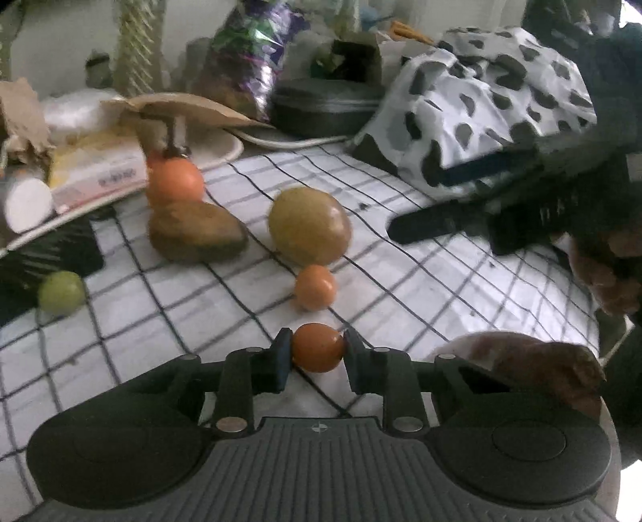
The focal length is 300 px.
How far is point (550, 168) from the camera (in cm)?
9.3
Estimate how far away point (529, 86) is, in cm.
40.9
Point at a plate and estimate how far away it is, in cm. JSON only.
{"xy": [462, 345], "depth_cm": 15.5}
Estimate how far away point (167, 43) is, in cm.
58.3
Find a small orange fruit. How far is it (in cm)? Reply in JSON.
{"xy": [316, 347], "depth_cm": 13.8}
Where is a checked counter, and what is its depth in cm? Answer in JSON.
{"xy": [402, 281], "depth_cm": 22.7}
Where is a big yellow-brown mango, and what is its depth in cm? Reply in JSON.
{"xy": [308, 231], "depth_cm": 19.5}
